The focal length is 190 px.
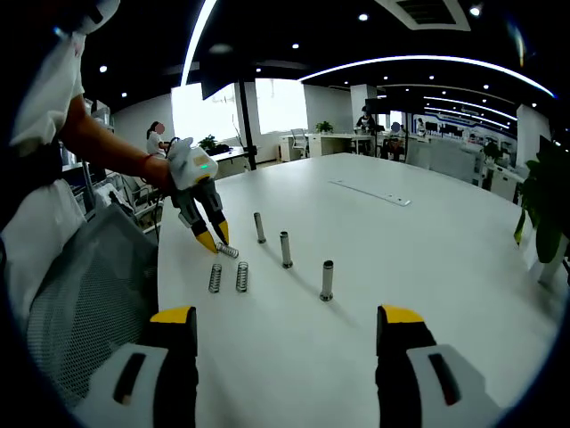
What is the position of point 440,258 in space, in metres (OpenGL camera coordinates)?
(0.267, -0.064, -0.245)

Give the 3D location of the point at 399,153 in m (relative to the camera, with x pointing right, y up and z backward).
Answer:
(2.646, 1.607, -3.696)

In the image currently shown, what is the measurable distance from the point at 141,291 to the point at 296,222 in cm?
34.6

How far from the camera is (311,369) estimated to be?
0.14 metres

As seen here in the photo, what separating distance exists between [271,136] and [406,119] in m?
3.73

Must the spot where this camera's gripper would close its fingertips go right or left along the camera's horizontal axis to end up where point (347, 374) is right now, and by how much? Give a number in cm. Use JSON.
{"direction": "right", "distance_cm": 5.3}

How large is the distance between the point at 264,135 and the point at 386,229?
16.999 feet

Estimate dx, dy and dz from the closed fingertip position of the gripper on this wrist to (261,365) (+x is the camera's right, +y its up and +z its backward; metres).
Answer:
(-0.031, -0.084, -0.023)

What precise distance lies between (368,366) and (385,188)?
21.50 inches

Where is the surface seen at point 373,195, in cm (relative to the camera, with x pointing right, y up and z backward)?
(25.0, 7.5, -50.7)

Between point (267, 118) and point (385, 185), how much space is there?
5.03 metres

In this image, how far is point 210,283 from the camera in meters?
0.25

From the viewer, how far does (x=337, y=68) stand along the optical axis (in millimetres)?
3376

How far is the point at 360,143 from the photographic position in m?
3.85

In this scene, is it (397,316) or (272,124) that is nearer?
(397,316)

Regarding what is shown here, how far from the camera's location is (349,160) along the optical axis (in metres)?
1.01

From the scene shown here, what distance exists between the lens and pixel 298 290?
0.24m

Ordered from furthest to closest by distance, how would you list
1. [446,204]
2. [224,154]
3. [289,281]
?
1. [224,154]
2. [446,204]
3. [289,281]

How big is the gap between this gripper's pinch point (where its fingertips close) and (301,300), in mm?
107

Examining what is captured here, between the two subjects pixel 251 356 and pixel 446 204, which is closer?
pixel 251 356

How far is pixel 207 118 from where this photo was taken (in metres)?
3.80

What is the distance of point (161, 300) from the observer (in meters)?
0.23

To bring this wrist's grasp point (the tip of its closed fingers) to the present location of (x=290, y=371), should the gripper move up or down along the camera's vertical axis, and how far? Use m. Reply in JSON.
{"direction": "down", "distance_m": 0.085}

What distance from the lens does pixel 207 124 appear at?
12.696 feet

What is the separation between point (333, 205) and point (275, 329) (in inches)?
13.85

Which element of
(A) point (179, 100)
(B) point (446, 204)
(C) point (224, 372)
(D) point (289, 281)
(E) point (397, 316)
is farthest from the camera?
(A) point (179, 100)
